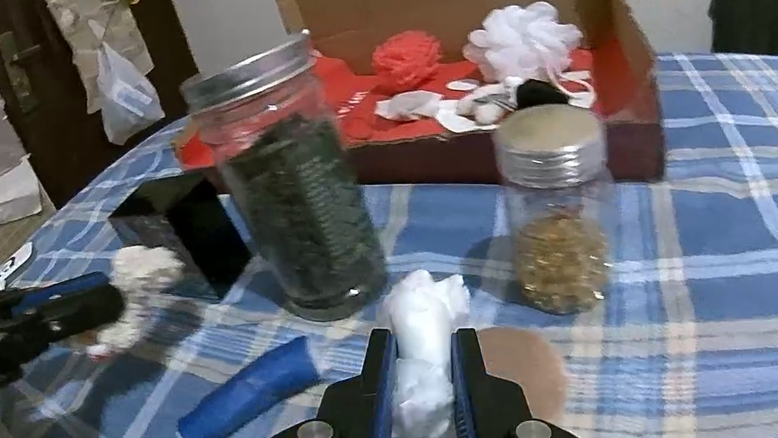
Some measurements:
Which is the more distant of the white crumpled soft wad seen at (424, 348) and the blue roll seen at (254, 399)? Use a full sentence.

Looking at the white crumpled soft wad seen at (424, 348) and the blue roll seen at (254, 399), the one further back is the blue roll.

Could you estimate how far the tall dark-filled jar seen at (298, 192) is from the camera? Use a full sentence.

The z-distance from the camera to the tall dark-filled jar seen at (298, 192) is 18.1 cm.

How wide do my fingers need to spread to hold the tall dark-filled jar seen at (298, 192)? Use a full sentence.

The physical width of the tall dark-filled jar seen at (298, 192) comes out to 5.3 cm.

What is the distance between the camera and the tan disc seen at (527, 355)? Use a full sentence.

From the lens, the tan disc seen at (527, 355) is about 16.4 cm away.

